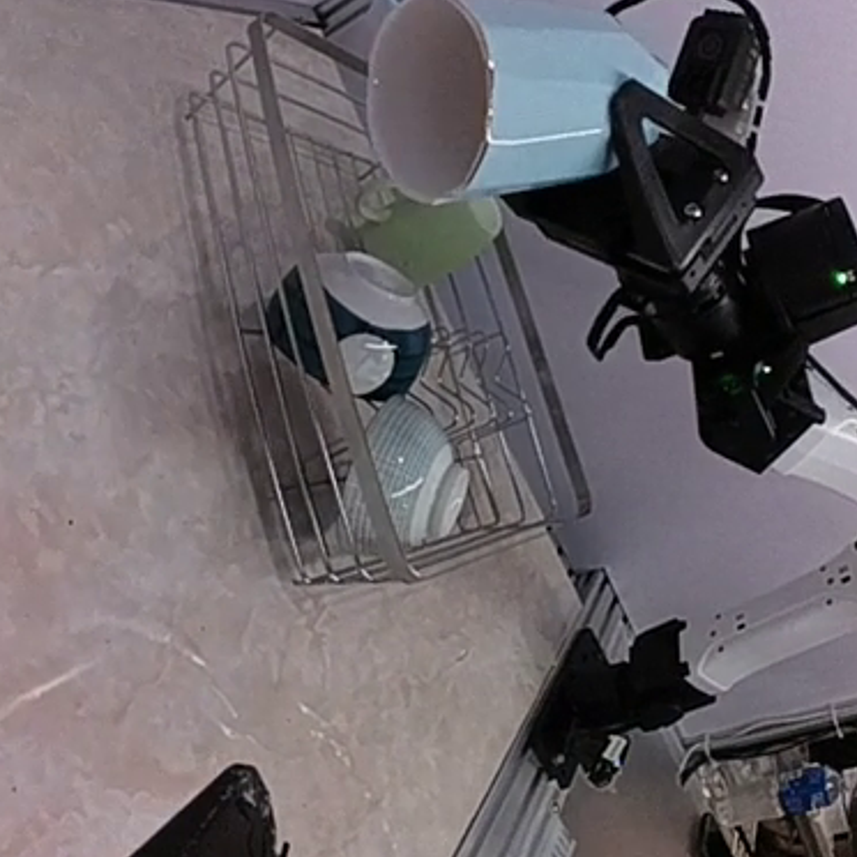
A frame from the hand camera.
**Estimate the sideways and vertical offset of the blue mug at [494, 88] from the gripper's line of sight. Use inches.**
0.8 inches left, then 2.7 inches up.

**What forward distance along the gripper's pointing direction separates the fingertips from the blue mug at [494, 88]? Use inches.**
8.5 inches.

